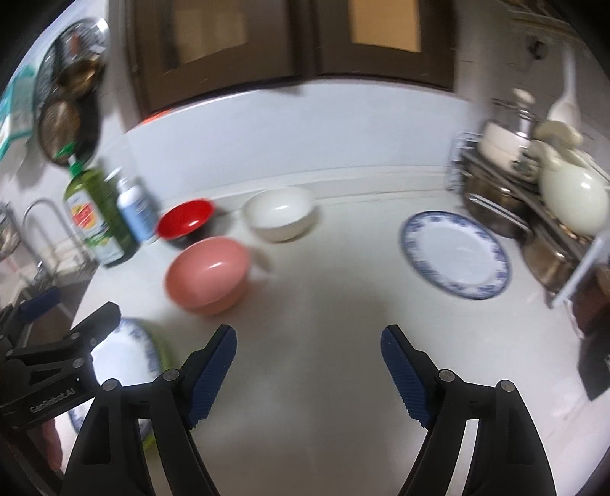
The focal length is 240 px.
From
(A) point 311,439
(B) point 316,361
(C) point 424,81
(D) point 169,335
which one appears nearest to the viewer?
(A) point 311,439

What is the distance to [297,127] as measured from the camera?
39.6cm

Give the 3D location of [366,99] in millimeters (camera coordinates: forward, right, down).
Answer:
(365, 111, -315)

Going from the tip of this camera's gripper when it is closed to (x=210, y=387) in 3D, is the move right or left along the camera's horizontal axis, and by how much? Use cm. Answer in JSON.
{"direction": "left", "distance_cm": 3.9}

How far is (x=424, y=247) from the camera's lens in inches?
14.71

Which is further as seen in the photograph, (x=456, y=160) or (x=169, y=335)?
(x=456, y=160)

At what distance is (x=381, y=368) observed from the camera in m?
0.240

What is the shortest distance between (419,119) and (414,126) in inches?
0.80

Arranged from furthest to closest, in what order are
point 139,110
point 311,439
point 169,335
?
point 139,110
point 169,335
point 311,439

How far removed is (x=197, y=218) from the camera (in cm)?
42.8

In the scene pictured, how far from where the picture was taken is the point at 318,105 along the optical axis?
0.368 meters

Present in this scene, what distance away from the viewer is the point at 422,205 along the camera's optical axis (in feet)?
1.527

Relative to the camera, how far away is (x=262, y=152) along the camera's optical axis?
0.423 metres

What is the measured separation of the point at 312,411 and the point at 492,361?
23.7 centimetres

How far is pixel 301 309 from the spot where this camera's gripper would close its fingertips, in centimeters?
18.1

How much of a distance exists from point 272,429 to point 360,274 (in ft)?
0.792

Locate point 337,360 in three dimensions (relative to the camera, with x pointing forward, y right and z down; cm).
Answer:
(25.4, 3.3, 11.3)

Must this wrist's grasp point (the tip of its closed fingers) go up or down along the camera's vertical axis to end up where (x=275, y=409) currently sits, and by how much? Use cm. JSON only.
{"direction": "down", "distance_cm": 12.1}

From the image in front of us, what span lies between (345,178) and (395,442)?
0.469 metres

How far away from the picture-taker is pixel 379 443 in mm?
179

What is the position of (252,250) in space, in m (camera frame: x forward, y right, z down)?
(0.399, -0.097, -0.021)

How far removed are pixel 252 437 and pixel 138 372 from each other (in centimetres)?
18.9

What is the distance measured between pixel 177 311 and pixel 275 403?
204mm

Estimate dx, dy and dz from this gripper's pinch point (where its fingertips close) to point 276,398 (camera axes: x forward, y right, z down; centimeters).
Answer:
(9.6, -3.7, 11.3)

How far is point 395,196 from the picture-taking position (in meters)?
0.493

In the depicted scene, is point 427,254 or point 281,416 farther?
point 427,254

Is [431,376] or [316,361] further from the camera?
[316,361]
